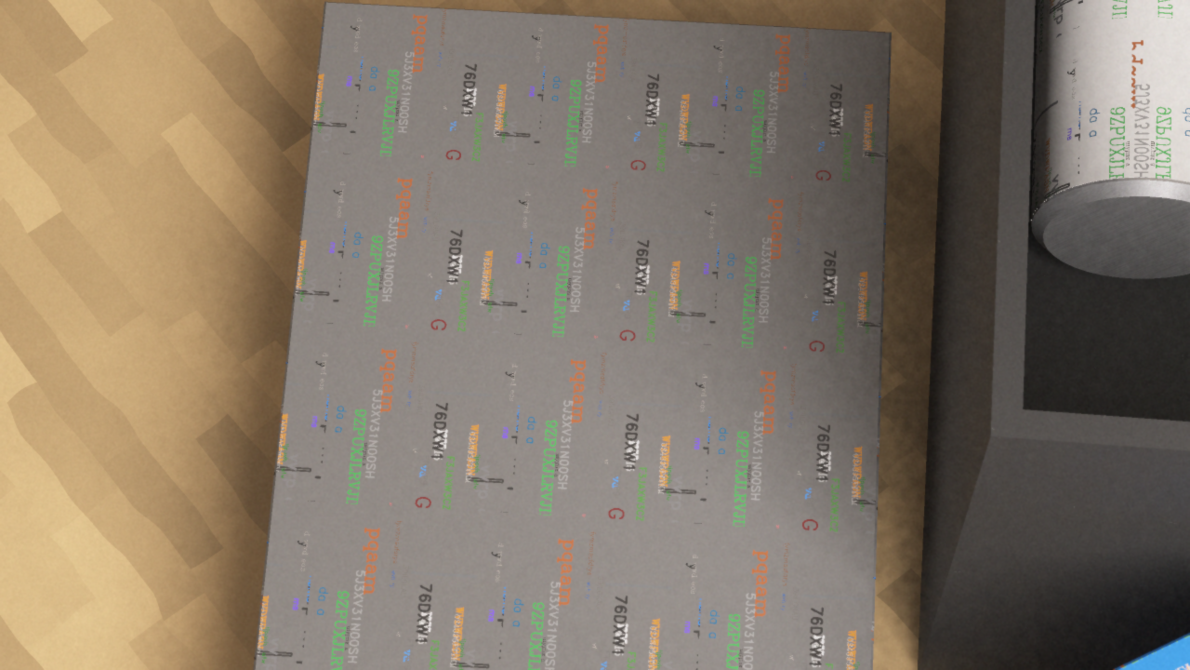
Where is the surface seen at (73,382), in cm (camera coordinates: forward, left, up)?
(112.9, 18.1, -1.7)

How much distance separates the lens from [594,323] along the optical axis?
1076 mm

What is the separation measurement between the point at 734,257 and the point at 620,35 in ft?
0.301

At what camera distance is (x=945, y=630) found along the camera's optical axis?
1.042 metres

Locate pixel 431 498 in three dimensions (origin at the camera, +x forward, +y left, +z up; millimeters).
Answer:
(1052, 53, -53)

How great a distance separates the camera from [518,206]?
109.3cm

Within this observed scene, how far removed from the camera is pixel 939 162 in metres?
1.159

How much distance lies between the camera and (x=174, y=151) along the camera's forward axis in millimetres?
1164

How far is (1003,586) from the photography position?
0.999 meters

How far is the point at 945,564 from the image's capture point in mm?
1003

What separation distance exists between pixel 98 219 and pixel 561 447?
20.5 cm

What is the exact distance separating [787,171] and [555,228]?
0.081 m

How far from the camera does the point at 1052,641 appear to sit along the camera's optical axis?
104.4 cm

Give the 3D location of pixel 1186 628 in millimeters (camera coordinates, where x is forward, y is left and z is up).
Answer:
(1021, -186, -92)

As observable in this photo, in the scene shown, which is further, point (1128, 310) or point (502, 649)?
point (1128, 310)

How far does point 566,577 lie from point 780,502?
0.073m

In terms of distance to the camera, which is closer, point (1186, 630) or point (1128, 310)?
point (1186, 630)

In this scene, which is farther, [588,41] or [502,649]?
[588,41]

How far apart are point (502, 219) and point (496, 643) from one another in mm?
148

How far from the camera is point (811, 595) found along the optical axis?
3.411ft

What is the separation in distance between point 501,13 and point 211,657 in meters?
0.241
